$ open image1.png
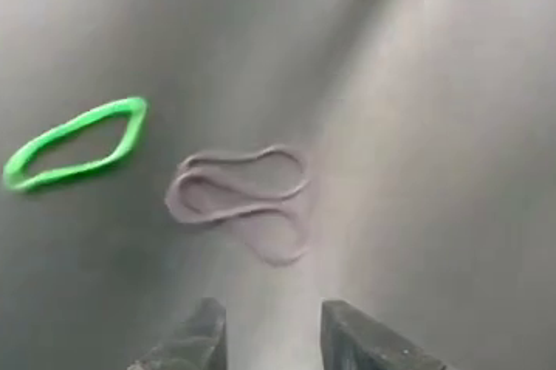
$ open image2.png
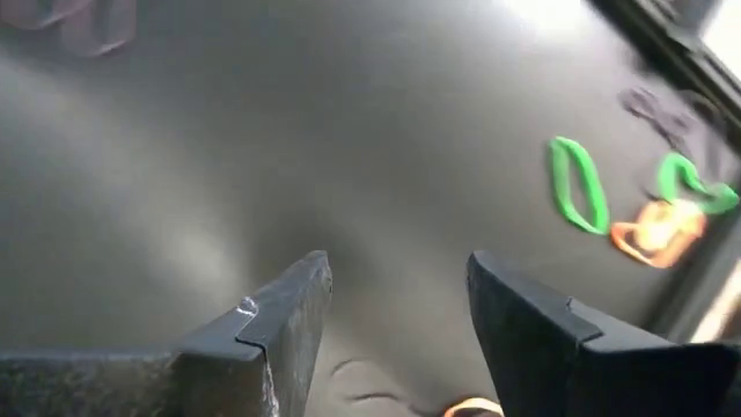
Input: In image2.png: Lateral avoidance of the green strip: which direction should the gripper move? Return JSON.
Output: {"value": "left"}
